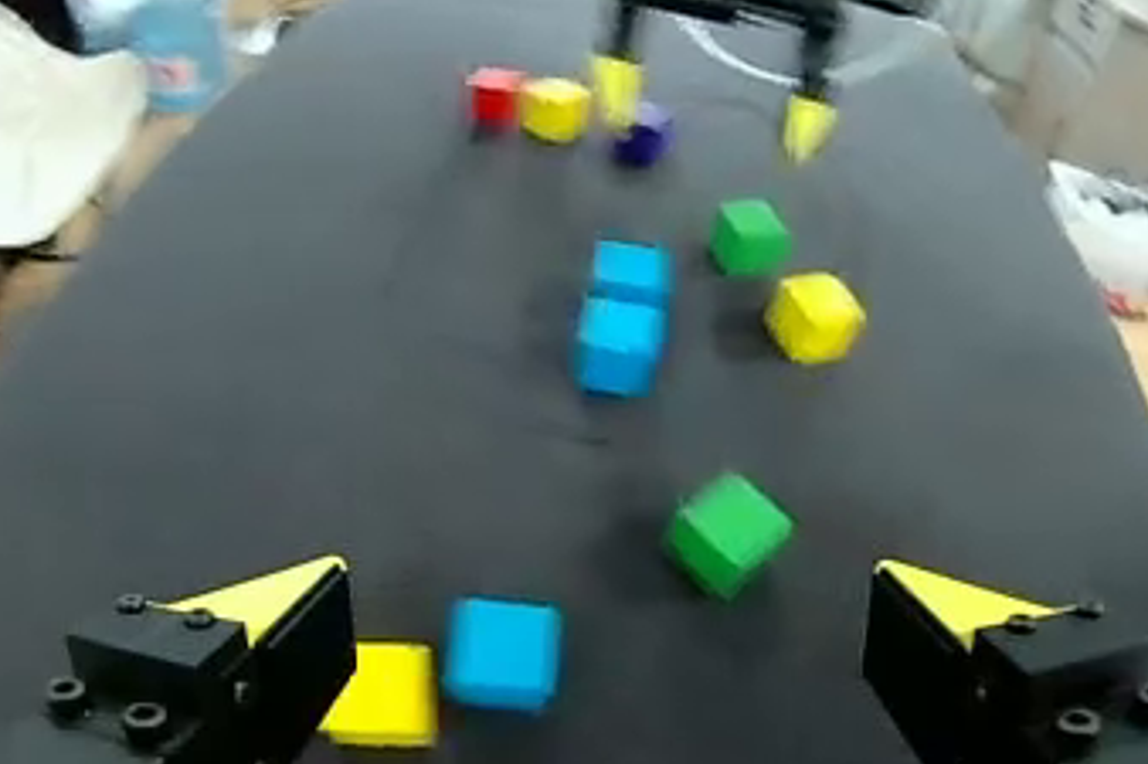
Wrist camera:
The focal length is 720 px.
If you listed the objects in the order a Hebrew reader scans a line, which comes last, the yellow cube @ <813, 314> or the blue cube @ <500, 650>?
the blue cube
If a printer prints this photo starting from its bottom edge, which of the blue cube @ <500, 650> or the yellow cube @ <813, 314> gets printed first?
the blue cube
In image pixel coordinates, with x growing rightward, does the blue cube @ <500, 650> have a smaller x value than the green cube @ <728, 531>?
yes
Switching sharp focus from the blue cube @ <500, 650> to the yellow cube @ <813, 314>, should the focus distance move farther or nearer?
farther
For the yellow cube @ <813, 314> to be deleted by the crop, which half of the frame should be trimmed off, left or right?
right
